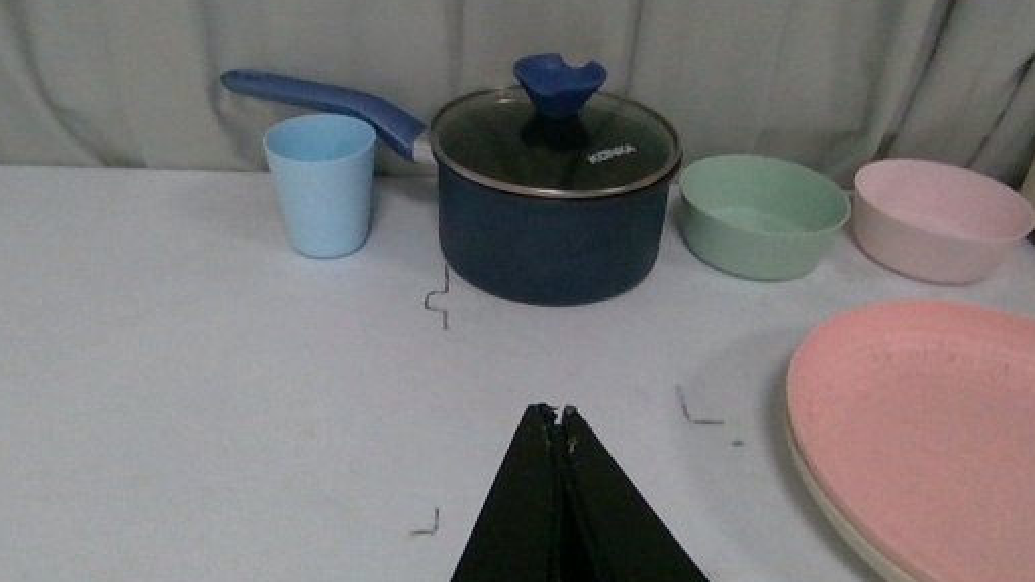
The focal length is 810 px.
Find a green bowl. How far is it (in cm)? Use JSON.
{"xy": [779, 239], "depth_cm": 53.3}
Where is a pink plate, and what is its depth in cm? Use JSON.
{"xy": [951, 423], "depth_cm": 43.8}
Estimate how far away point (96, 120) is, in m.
0.652
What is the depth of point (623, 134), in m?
0.533
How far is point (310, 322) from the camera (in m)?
0.519
